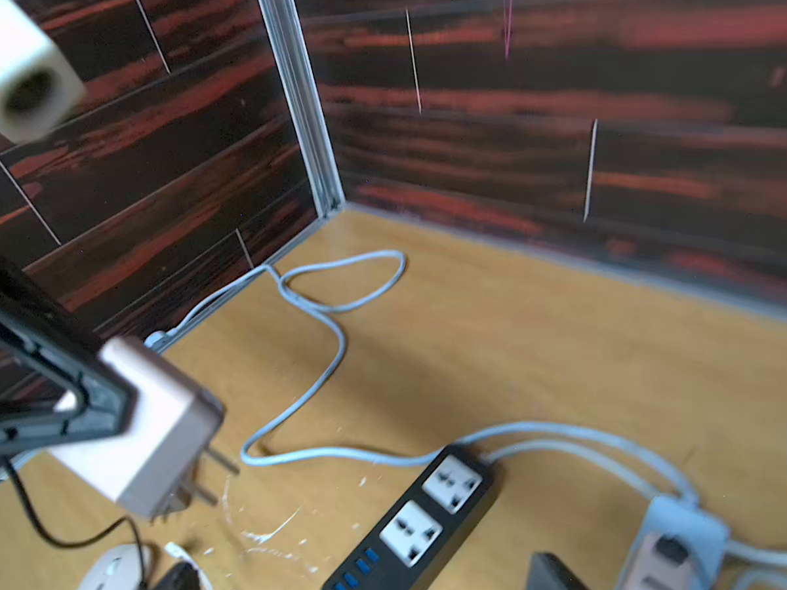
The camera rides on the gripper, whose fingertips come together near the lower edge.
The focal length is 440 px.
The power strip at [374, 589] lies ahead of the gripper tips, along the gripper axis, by 6 inches.
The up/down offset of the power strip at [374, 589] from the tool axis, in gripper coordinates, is 8 inches down.
